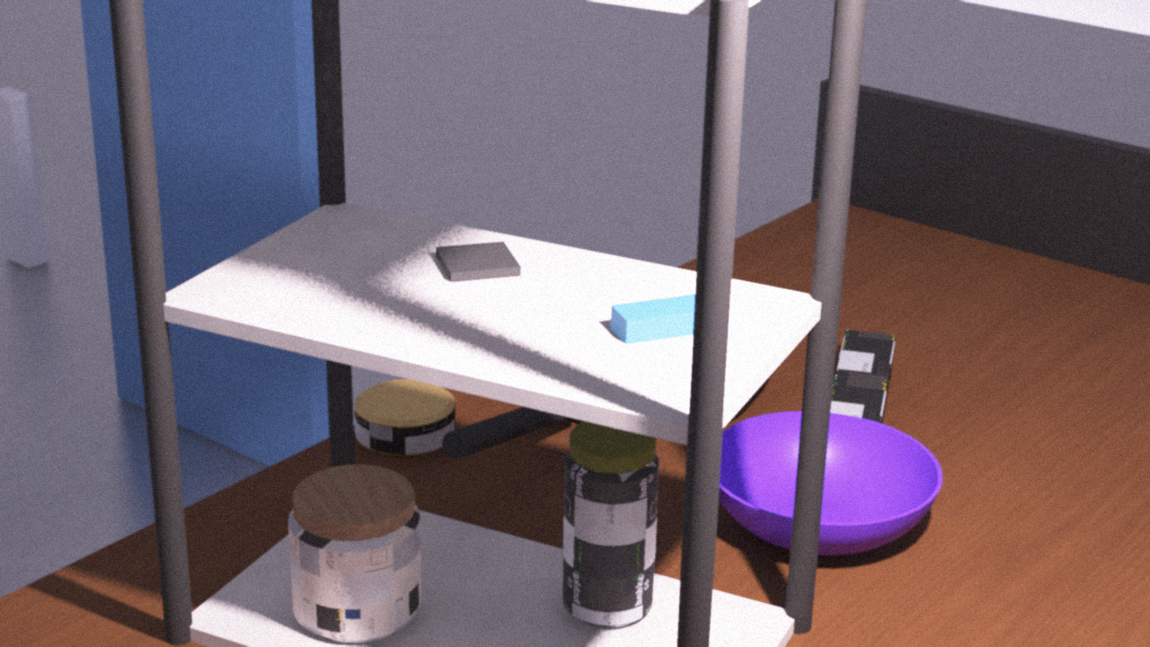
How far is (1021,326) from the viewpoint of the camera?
174.1cm

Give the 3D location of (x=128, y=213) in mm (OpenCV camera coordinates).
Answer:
(-275, -68, 1092)

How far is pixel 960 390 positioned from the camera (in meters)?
1.607

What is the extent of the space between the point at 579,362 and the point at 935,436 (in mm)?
568

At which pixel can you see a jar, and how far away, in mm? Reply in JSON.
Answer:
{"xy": [355, 553], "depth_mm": 1169}

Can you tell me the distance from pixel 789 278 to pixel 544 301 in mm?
749

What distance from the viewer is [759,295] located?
3.778 feet

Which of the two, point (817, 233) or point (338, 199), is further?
point (338, 199)

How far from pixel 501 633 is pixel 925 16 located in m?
4.921

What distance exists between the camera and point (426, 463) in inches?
57.55

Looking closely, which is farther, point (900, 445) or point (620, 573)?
point (900, 445)

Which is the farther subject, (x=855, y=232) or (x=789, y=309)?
(x=855, y=232)

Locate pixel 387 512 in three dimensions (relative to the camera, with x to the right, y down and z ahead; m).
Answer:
(-0.125, 0.126, 1.177)

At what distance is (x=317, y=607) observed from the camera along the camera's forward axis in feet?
3.913

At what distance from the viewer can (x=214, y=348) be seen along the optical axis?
2.939 m

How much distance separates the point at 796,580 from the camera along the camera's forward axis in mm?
1228

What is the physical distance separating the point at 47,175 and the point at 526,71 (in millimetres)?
1490

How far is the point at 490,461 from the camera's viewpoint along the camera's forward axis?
146.7cm

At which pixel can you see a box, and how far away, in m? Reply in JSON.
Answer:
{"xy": [863, 375], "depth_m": 1.549}
